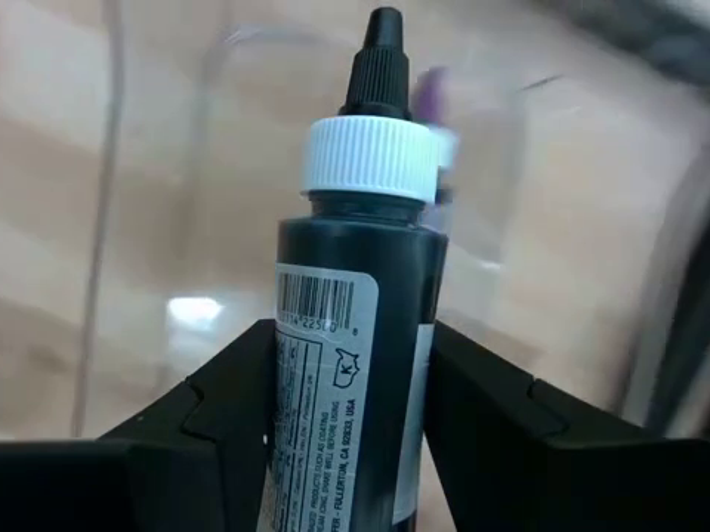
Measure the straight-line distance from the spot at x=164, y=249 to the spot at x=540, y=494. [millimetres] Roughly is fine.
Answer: 181
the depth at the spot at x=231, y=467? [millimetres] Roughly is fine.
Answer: 62
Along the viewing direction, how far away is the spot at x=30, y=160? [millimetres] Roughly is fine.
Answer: 187
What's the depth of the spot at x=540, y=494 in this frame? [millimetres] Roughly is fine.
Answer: 61
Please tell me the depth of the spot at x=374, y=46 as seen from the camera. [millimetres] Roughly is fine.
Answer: 91
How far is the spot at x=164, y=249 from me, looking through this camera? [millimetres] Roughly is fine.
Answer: 203
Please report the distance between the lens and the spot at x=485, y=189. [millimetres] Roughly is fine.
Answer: 231
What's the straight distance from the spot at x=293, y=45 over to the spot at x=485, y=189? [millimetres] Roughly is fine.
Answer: 108
